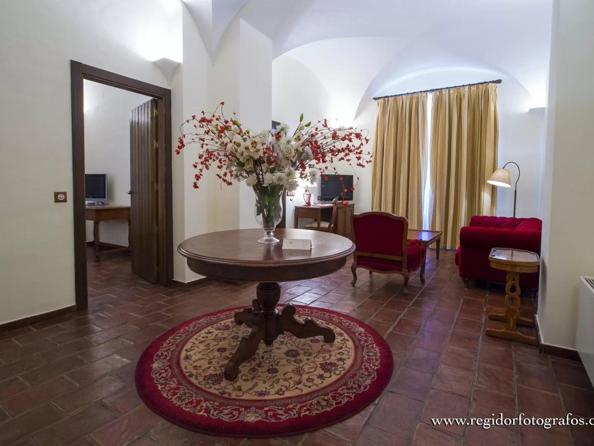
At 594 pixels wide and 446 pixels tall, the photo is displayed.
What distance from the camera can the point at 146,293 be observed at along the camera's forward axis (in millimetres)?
3533

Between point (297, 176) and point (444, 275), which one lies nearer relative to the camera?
point (297, 176)

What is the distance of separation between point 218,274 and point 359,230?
235 centimetres

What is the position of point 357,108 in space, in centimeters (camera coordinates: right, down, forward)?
(128, -241, 686)

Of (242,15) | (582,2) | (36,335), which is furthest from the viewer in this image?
(242,15)

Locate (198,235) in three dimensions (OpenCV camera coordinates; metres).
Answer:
(-0.73, 0.09, 2.43)

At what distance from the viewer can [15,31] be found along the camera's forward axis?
98.8 inches

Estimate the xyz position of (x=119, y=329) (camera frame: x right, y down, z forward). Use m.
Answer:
(-1.41, 0.85, 2.61)

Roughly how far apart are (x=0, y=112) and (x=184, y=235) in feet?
5.99

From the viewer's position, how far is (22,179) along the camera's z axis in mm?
2597

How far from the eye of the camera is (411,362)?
2.13 metres

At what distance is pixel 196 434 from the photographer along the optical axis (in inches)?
58.6

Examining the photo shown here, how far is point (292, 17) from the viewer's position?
389cm

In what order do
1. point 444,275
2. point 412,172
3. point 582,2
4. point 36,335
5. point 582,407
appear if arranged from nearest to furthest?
point 582,407
point 582,2
point 36,335
point 444,275
point 412,172

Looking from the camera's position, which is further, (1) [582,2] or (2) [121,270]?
(2) [121,270]

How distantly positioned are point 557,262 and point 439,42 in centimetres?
413

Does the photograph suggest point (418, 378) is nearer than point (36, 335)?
Yes

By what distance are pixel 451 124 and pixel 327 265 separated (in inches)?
221

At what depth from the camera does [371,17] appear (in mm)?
4193

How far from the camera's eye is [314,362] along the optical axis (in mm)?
2087

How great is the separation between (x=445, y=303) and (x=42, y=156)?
389cm

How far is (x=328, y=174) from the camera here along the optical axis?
7.00 meters

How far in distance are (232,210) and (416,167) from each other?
4.29 meters
